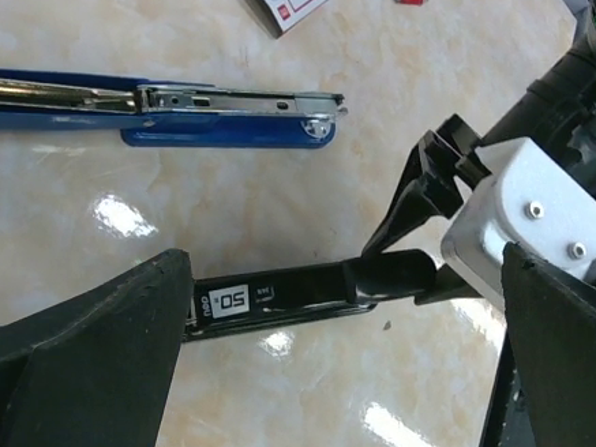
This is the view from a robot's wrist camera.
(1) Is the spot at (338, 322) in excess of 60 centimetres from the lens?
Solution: No.
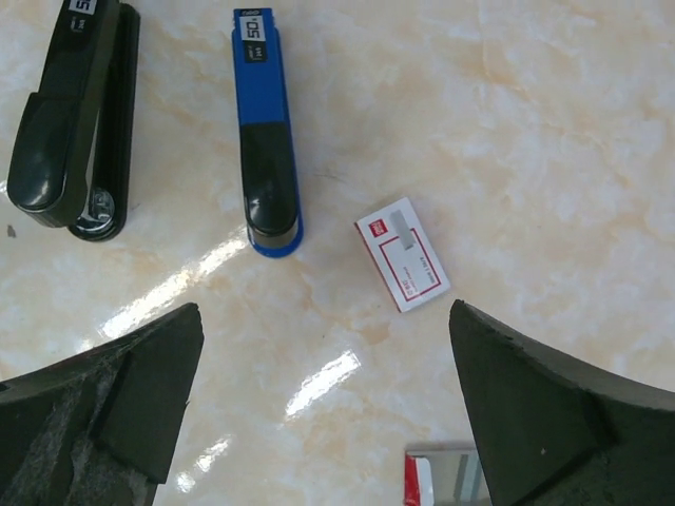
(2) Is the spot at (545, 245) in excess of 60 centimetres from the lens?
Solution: No.
